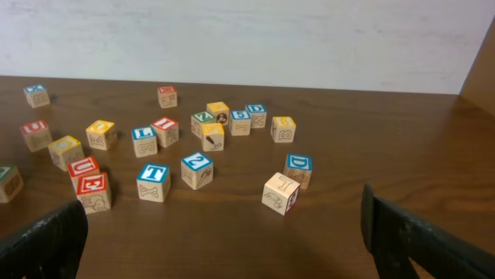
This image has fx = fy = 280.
[request] Determine how far the end effector tips are from the yellow-faced cube at (283,125). Roughly is fine.
[reply] 34 cm
